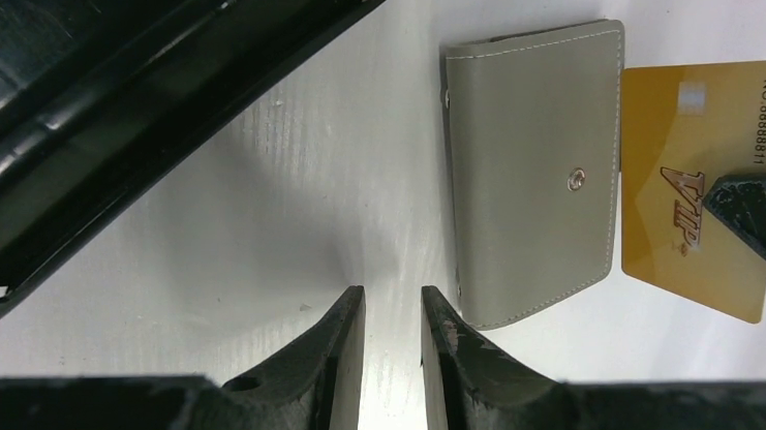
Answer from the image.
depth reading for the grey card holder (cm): 14.1
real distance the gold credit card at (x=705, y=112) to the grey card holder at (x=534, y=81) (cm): 5.4
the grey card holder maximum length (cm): 10.1
